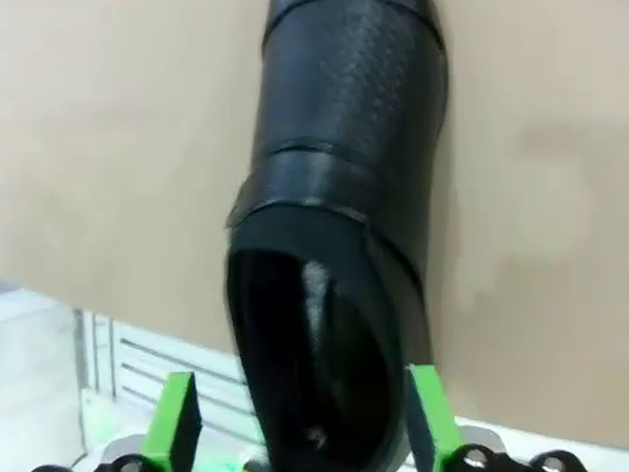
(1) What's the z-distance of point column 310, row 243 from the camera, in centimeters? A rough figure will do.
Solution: It's 16 cm away.
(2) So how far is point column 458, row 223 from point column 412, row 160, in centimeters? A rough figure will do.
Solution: 6 cm or so.
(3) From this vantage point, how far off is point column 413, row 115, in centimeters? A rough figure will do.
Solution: I'd estimate 19 cm.
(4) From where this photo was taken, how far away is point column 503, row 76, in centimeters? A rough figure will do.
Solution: It's roughly 21 cm from the lens.
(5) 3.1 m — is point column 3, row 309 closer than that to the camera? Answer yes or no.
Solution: Yes.
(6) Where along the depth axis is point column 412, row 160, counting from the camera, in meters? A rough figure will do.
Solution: Maybe 0.19 m.
